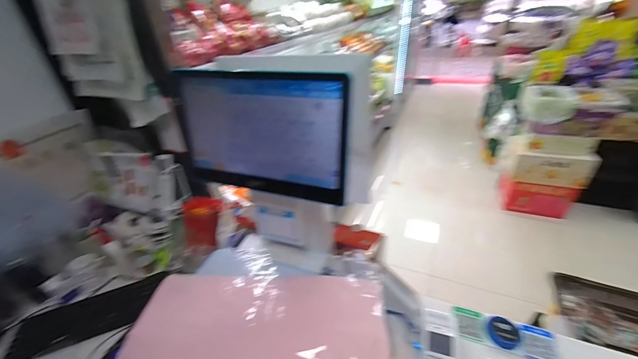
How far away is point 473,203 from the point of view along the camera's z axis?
2.269 m

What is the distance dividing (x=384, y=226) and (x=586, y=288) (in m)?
1.709

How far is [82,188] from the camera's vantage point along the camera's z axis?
86.9cm

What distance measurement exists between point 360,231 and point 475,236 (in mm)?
1911

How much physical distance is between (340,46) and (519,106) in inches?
52.74

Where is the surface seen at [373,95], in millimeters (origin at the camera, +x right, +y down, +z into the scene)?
(497, -768, 2556)

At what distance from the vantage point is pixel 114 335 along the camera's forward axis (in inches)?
27.33

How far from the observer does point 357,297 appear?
0.552m

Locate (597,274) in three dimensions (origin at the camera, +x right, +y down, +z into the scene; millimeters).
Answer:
(1905, 648, 1910)

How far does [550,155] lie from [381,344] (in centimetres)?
186.6

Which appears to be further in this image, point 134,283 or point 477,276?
point 477,276

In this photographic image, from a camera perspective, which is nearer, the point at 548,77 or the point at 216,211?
the point at 216,211

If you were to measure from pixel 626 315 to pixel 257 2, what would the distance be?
6.162ft

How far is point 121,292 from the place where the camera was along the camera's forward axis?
0.798 meters

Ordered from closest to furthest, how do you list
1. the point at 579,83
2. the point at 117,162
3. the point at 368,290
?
the point at 368,290 → the point at 117,162 → the point at 579,83

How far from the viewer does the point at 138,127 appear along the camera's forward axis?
766 millimetres

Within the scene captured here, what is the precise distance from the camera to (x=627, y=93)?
1553mm

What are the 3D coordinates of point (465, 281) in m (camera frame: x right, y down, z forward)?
(1.158, 0.802, 2.199)

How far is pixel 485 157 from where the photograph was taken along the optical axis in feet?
8.325

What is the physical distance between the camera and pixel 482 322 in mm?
696

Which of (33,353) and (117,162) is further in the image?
(117,162)

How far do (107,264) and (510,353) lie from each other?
1092 millimetres

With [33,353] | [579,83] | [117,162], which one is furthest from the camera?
[579,83]
